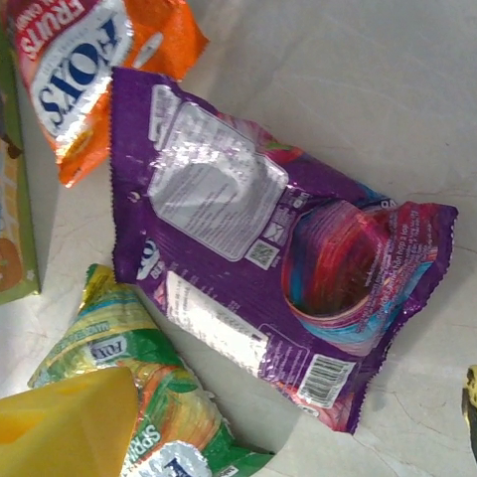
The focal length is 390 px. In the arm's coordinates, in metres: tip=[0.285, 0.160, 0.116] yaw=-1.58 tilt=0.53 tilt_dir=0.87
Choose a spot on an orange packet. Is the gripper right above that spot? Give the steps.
Orange packet: pixel (69, 44)
Spot straight below the gripper: (369, 305)
Error right in the image ≈ -0.154 m
Error up in the image ≈ 0.121 m
Image right, in the arm's axes = (cos(yaw), sin(yaw)) = (cos(-1.58), sin(-1.58)) = (-0.009, -1.000)
Image up, in the arm's axes = (-sin(yaw), cos(yaw)) = (1.000, -0.009)
Move = error right × image right + error up × image up = -0.154 × (-0.009, -1.000) + 0.121 × (1.000, -0.009) = (0.122, 0.153) m
New position = tip + move = (0.285, 0.160) + (0.122, 0.153) = (0.407, 0.313) m
Length of the move = √(0.122² + 0.153²) = 0.196 m
Lined up (within 0.02 m)? 0.196 ≥ 0.02, so no
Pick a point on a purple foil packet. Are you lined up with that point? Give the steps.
Purple foil packet: pixel (295, 268)
Spot straight below the gripper: (369, 305)
Error right in the image ≈ -0.036 m
Error up in the image ≈ 0.011 m
Image right, in the arm's axes = (cos(yaw), sin(yaw)) = (cos(-1.58), sin(-1.58)) = (-0.009, -1.000)
Image up, in the arm's axes = (-sin(yaw), cos(yaw)) = (1.000, -0.009)
Move = error right × image right + error up × image up = -0.036 × (-0.009, -1.000) + 0.011 × (1.000, -0.009) = (0.011, 0.036) m
New position = tip + move = (0.285, 0.160) + (0.011, 0.036) = (0.296, 0.196) m
Length of the move = √(0.011² + 0.036²) = 0.038 m
Lined up (within 0.02 m)? 0.038 ≥ 0.02, so no
